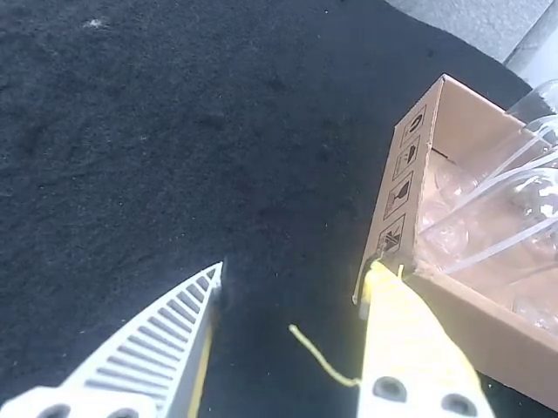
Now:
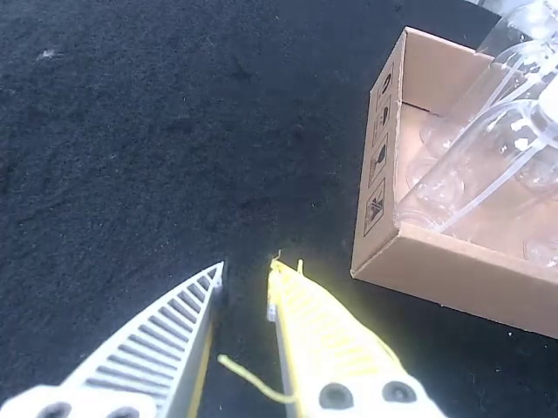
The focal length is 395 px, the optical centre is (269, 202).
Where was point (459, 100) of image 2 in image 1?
[479, 153]
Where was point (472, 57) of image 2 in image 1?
[501, 116]
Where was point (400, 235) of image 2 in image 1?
[416, 273]
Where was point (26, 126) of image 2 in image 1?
[62, 90]
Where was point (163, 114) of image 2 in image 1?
[197, 107]
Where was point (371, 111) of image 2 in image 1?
[395, 145]
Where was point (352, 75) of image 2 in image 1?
[381, 107]
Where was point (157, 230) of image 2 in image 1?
[174, 220]
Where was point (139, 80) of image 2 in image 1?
[180, 69]
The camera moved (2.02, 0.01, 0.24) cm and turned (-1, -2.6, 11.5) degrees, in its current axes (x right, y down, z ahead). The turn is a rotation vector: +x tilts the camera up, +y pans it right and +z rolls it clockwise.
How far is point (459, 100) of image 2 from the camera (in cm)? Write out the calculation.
In image 1: (479, 153)
Lens distortion: small
Without the rotation = (479, 153) rotated by (1, 2.6, -11.5) degrees = (488, 101)
Disparity in x = 488 - 459 = 29 px
Pixels from centre = 488 - 269 = 219 px
Depth = (focal length × move right - pixels from centre × move ahead) / disparity = (395 × 2.02 - 219 × 0.24) / 29 = (797.9 - 52.56) / 29 = 745.34 / 29 = 25.7 cm
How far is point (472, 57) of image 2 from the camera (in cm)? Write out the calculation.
In image 1: (501, 116)
Lens distortion: small
Without the rotation = (501, 116) rotated by (1, 2.6, -11.5) degrees = (503, 58)
Disparity in x = 503 - 472 = 31 px
Pixels from centre = 503 - 269 = 234 px
Depth = (focal length × move right - pixels from centre × move ahead) / disparity = (395 × 2.02 - 234 × 0.24) / 31 = (797.9 - 56.16) / 31 = 741.74 / 31 = 23.9 cm
